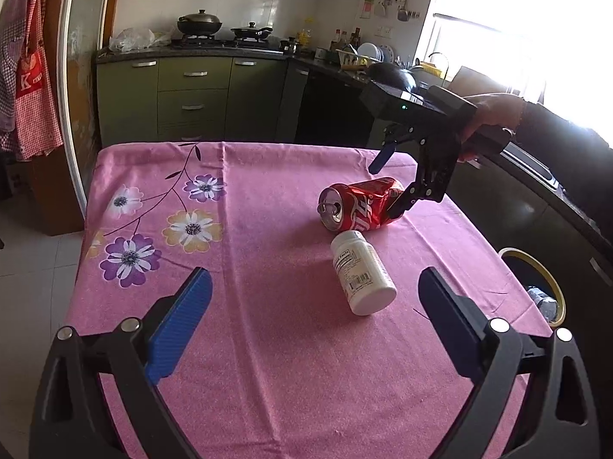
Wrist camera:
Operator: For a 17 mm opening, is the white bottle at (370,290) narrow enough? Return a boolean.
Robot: false
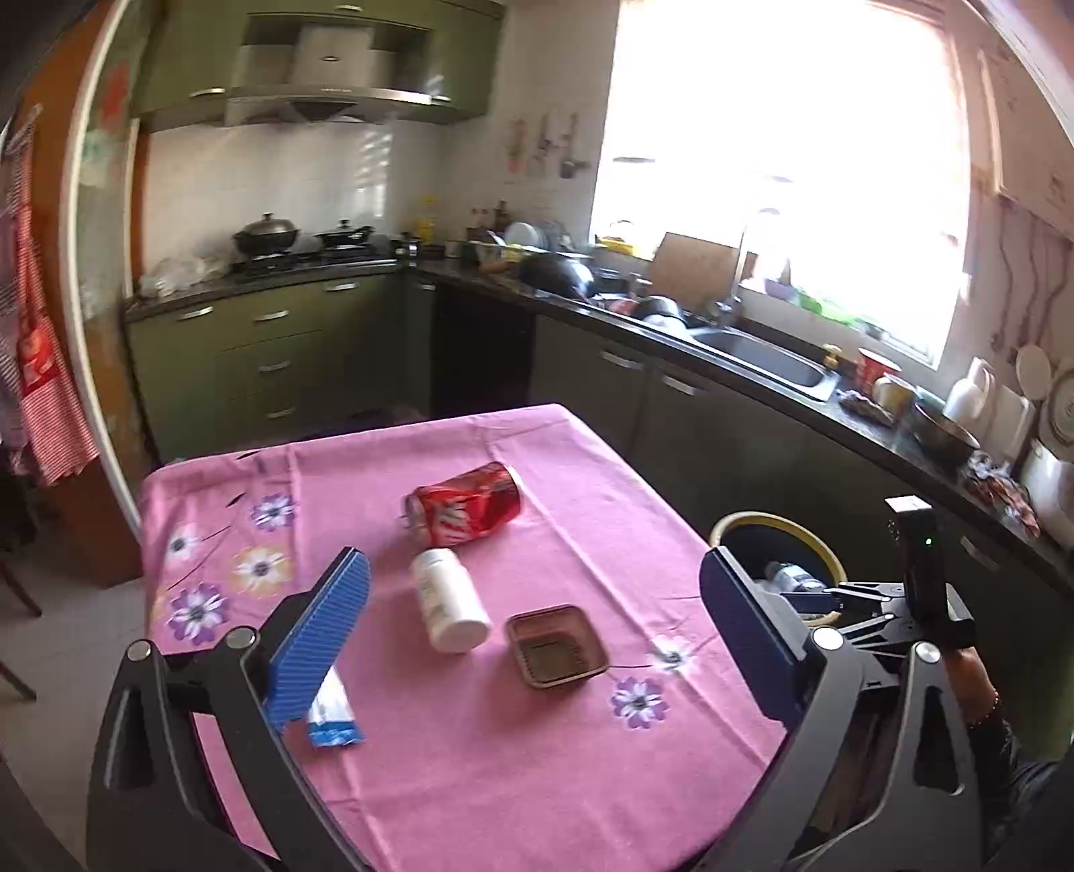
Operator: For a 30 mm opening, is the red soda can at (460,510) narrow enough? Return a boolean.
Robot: false
